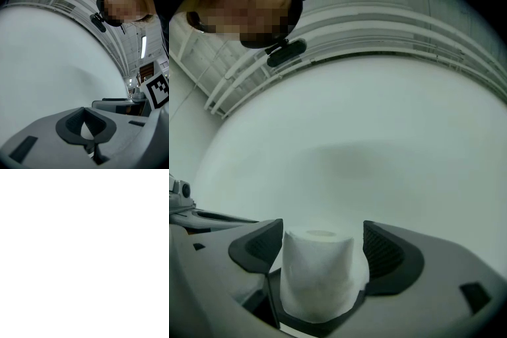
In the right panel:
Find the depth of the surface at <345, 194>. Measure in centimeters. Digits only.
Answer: 20
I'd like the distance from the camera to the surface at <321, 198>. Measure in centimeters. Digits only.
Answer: 20
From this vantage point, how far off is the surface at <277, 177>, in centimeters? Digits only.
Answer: 24
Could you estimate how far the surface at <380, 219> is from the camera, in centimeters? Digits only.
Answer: 17
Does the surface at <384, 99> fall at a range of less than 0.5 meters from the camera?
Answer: Yes.
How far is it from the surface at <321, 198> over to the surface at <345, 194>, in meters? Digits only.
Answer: 0.05
